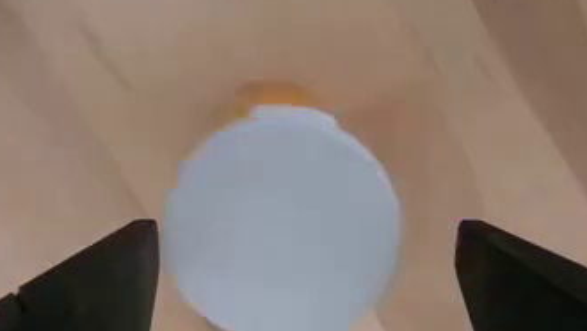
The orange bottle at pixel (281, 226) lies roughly 0.7 centimeters from the fingertips.
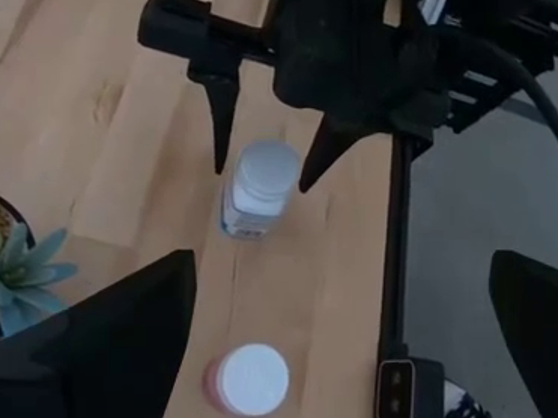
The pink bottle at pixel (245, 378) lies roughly 18.8 centimeters from the fingertips.
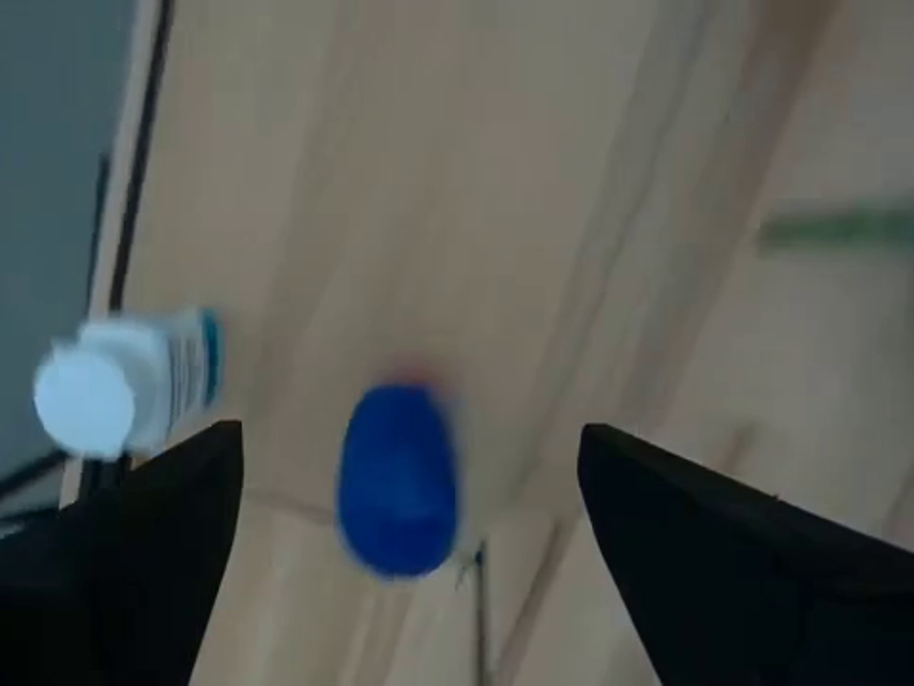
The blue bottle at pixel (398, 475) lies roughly 8.3 centimeters from the fingertips.
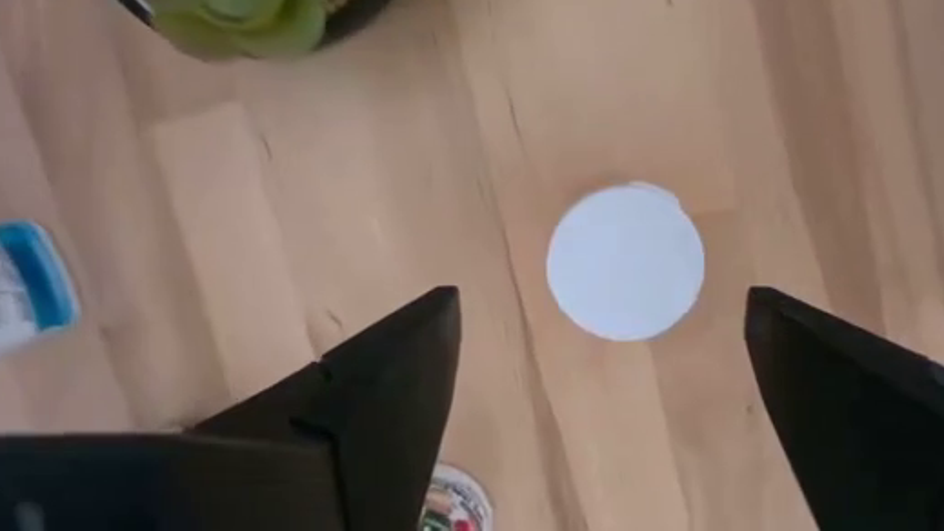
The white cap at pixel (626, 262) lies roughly 6.0 centimeters from the fingertips.
